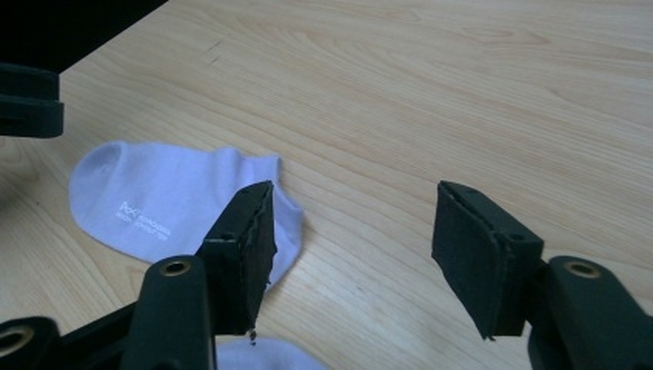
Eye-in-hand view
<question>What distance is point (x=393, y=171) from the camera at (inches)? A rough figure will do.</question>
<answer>I'd estimate 8 inches.</answer>
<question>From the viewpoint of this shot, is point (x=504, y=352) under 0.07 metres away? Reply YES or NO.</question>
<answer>NO</answer>
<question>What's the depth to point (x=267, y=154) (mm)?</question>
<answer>Roughly 225 millimetres from the viewpoint.</answer>
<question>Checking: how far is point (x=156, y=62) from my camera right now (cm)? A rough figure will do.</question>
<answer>Point (x=156, y=62) sits about 33 centimetres away.</answer>
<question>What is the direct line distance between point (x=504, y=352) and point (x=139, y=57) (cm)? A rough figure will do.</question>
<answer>Looks like 39 centimetres.</answer>
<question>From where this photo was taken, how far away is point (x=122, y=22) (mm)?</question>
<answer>Estimated at 440 millimetres.</answer>
